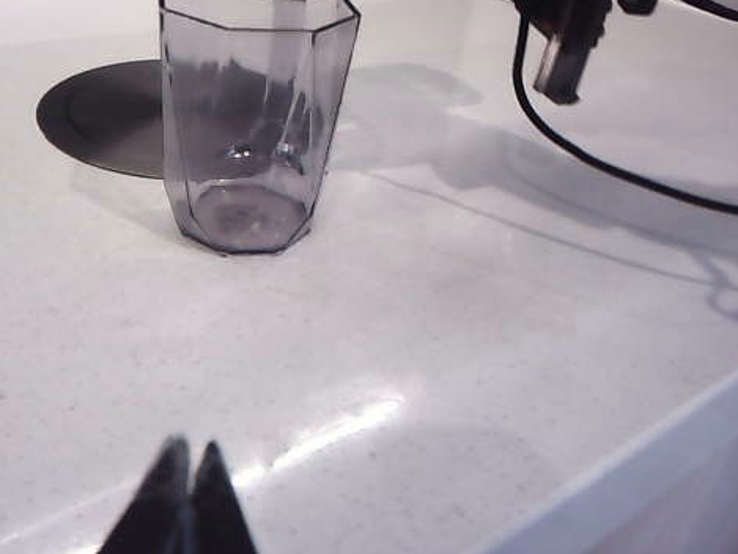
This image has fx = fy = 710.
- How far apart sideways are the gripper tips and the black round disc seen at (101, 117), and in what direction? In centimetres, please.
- 8.7 cm to the left
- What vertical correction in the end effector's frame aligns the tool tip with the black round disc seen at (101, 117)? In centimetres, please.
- 8.8 cm down
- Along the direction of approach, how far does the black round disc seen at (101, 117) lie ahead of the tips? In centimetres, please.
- 31.2 cm
